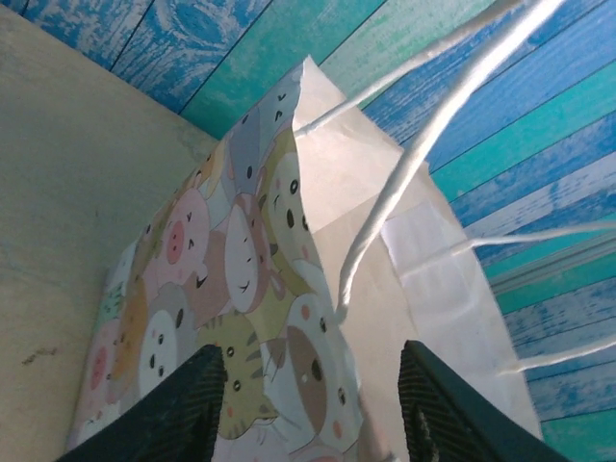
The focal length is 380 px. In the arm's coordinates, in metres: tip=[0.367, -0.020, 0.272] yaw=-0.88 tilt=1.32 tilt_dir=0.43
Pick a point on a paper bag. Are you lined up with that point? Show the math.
Paper bag: pixel (241, 288)
Going straight down, the gripper lands: below the picture
Error right in the picture ≈ 0.010 m
Error up in the picture ≈ 0.053 m
Picture right, in the arm's axes = (cos(yaw), sin(yaw)) = (cos(-0.88), sin(-0.88)) = (0.637, -0.771)
Picture up, in the arm's axes = (-sin(yaw), cos(yaw)) = (0.771, 0.637)
Move = error right * picture right + error up * picture up = 0.010 * (0.637, -0.771) + 0.053 * (0.771, 0.637) = (0.047, 0.026) m
Target = tip + move = (0.367, -0.020) + (0.047, 0.026) = (0.414, 0.006) m
Length of the move = sqrt(0.047^2 + 0.026^2) = 0.054 m
Lined up (within 0.02 m)? 0.054 >= 0.02, so no
